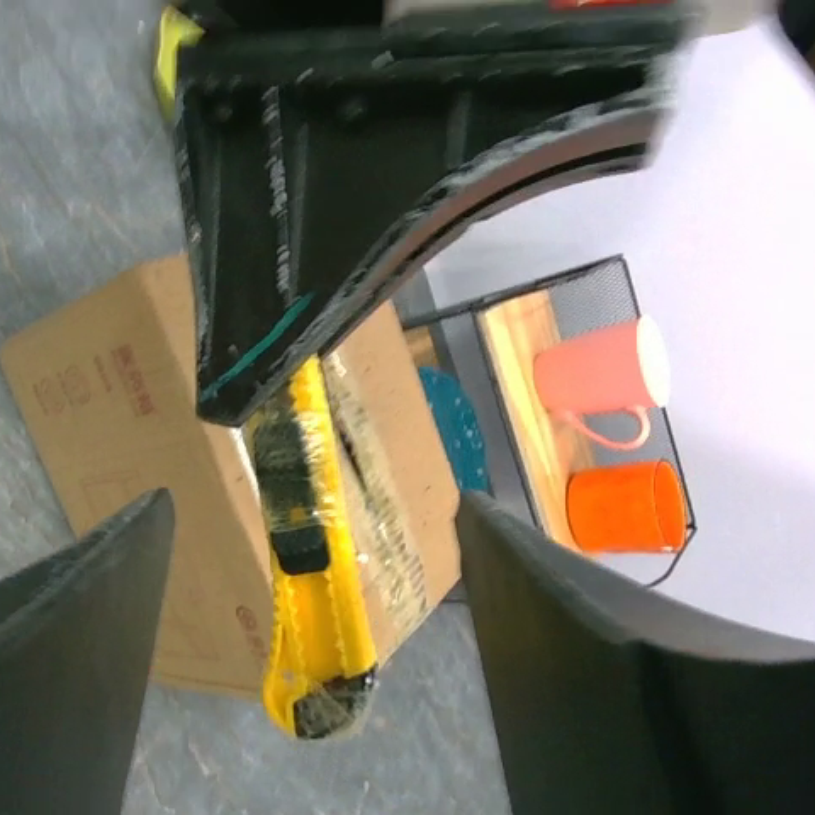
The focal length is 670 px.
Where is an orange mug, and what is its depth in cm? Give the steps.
Location: (623, 508)
Opposite edges: (567, 515), (685, 504)
Apparent size = sqrt((685 - 567)^2 + (515 - 504)^2) = 119 px
Physical size ≈ 11.7 cm
Depth = focal length * physical size / apparent size = 670 * 11.7 / 119 = 65.9 cm
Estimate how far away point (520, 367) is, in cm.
62.9
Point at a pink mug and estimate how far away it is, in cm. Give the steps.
Location: (613, 369)
Opposite edges: (547, 410), (669, 373)
Apparent size = sqrt((669 - 547)^2 + (410 - 373)^2) = 127 px
Physical size ≈ 11.2 cm
Depth = focal length * physical size / apparent size = 670 * 11.2 / 127 = 59.1 cm
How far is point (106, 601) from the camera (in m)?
0.101
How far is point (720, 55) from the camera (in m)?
0.627
